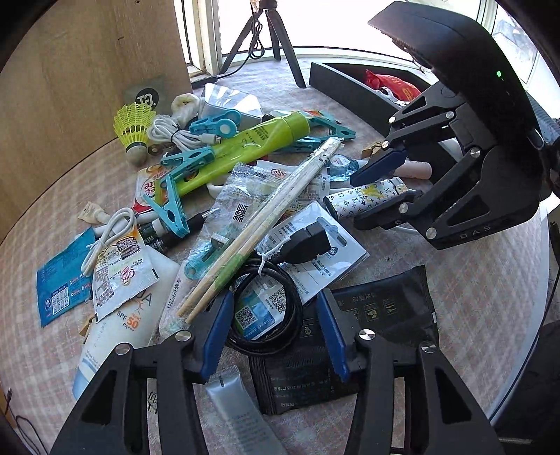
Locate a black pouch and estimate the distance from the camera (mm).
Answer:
(393, 312), 126 mm

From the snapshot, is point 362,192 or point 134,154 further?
point 134,154

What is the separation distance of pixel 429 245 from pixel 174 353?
0.689 feet

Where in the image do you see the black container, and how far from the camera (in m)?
(350, 95), 0.247 m

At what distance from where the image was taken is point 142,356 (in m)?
0.063

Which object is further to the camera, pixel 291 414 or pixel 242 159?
pixel 242 159

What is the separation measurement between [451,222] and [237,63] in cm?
48.4

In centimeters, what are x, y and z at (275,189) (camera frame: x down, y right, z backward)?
(-3.3, -0.1, -14.9)

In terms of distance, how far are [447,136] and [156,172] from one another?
0.261 metres

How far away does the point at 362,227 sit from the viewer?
160mm

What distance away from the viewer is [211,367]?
0.071m

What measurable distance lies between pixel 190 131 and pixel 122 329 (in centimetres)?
18.2

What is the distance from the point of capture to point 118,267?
0.384 ft

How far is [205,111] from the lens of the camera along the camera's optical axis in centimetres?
17.8

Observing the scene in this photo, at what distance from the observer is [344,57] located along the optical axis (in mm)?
438

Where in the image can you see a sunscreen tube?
[116,329]

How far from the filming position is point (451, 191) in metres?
0.091

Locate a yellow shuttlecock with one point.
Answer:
(135, 126)

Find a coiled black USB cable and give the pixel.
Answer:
[280, 301]

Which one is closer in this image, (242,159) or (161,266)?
(161,266)

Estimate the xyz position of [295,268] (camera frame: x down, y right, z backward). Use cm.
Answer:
(2.0, 1.2, -13.5)

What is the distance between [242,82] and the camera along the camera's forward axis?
0.306 m

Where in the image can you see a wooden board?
(88, 70)
